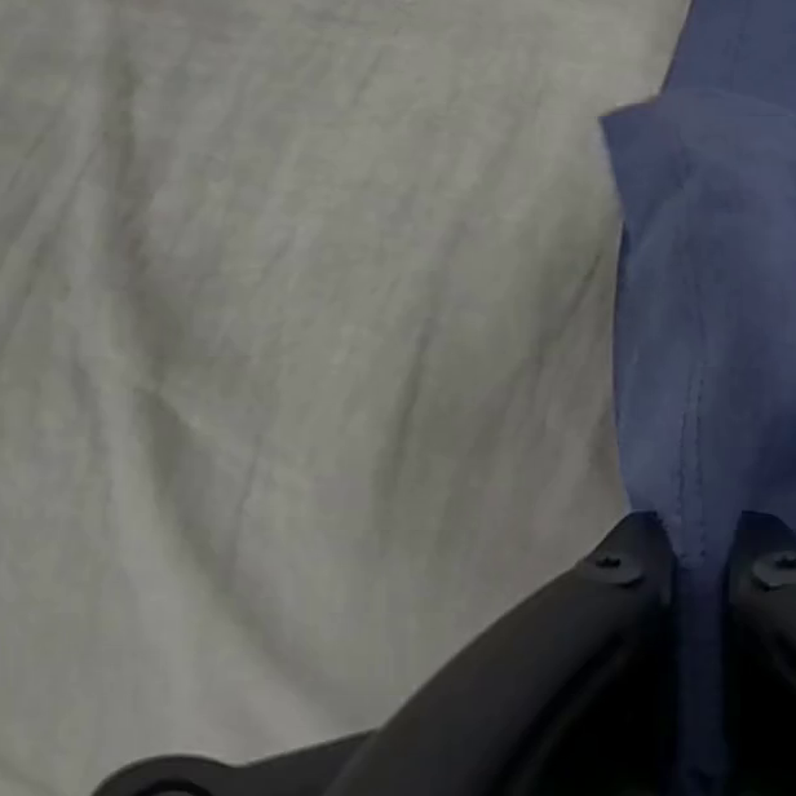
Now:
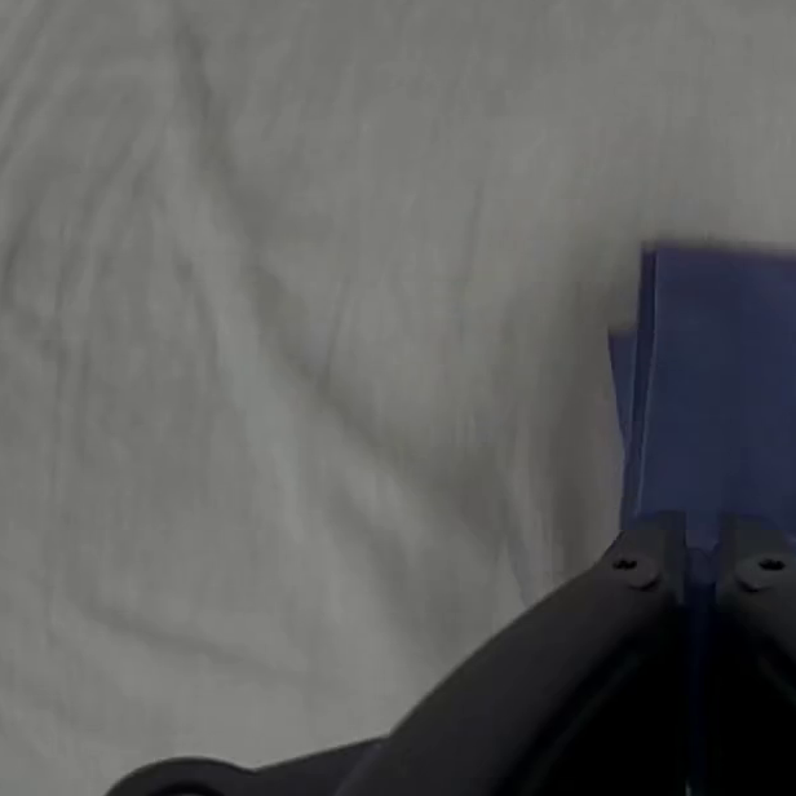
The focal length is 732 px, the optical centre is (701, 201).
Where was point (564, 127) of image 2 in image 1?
[534, 282]
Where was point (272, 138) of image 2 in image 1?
[191, 227]
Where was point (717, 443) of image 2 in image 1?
hidden
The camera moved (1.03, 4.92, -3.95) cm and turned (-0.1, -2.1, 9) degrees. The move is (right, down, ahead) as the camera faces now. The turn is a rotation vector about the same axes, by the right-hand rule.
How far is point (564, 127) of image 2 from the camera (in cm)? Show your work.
Match in image 1: (534, 282)
Lens distortion: small
Corrected for the turn = (534, 282) rotated by (0.1, 2.1, -9) degrees = (576, 303)
Disparity in y = 303 - 127 = 176 px
Pixels from centre = 303 - 201 = 102 px
Depth = (focal length * move down - pixels from centre * move ahead) / disparity = (732 * 4.92 - 102 * (-3.95)) / 176 = (3601.44 - (-402.9)) / 176 = 4004.34 / 176 = 22.8 cm
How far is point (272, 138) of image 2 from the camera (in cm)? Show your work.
Match in image 1: (191, 227)
Lens distortion: too large to triangulate
Depth ~ 21.5 cm
